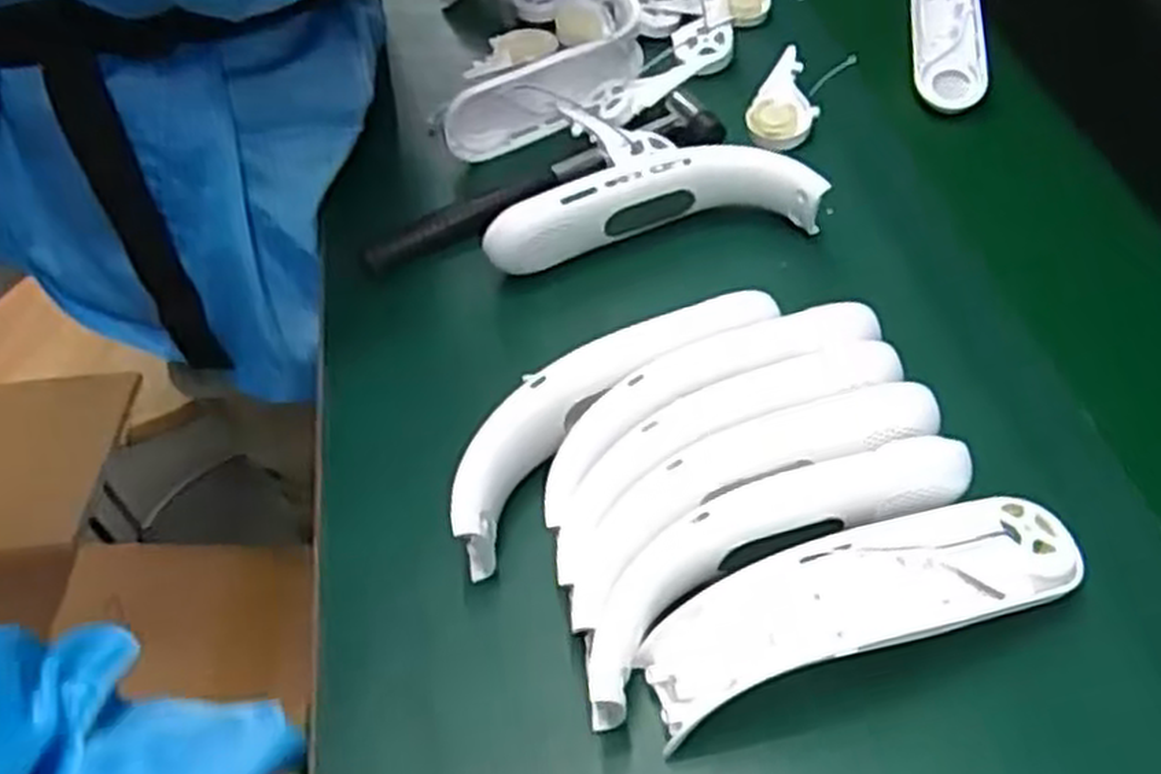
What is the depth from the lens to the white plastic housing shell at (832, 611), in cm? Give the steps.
Opposite edges: (648, 685), (1059, 517)
Real size across the view ~ 19.0 cm
Size in pixels = sqrt((1059 - 648)**2 + (685 - 517)**2) = 444 px
Focal length ~ 950 px
Depth = focal length * real size / size in pixels = 950 * 19.0 / 444 = 40.7 cm
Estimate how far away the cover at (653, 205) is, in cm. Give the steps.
Opposite edges: (483, 231), (829, 181)
Real size across the view ~ 20.9 cm
Size in pixels = sqrt((829 - 483)**2 + (231 - 181)**2) = 350 px
Depth = focal length * real size / size in pixels = 950 * 20.9 / 350 = 56.7 cm
